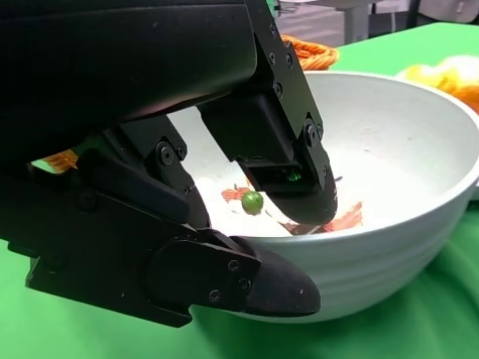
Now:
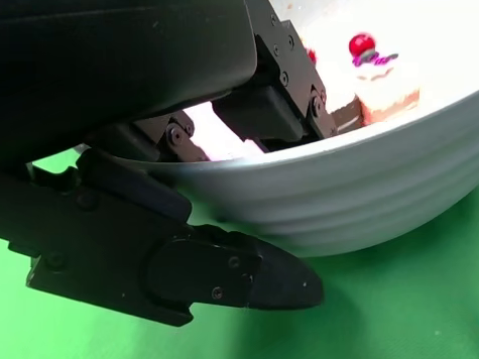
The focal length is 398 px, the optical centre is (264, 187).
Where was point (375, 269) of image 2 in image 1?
[333, 338]
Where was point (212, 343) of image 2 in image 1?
out of view
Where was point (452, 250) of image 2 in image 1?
[391, 327]
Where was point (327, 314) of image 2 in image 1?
out of view
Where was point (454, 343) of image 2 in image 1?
out of view
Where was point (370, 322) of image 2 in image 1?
out of view
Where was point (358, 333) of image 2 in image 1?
out of view
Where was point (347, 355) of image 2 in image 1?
out of view
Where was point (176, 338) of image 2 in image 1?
out of view
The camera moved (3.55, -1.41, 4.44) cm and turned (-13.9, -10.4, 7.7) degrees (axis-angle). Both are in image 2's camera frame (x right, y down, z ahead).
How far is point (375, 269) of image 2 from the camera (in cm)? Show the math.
In image 1: (333, 338)
Lens distortion: small
Corrected for the turn = (333, 338) rotated by (13.9, 10.4, -7.7) degrees = (418, 225)
Disparity in y = 225 - 269 = -44 px
Pixels from centre = 225 - 187 = 38 px
Depth = (focal length * move down - pixels from centre * move ahead) / disparity = (398 * (-1.41) - 38 * 4.44) / (-44) = (-561.18 - 168.72) / (-44) = -729.9 / (-44) = 16.6 cm
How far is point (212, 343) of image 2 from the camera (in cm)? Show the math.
In image 1: out of view, so can't triangulate
Estimated depth ≈ 17.0 cm
